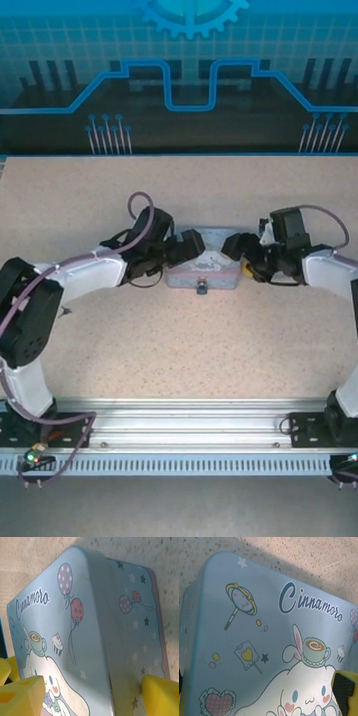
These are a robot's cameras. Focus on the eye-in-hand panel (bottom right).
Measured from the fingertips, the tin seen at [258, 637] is 0.025 m away.
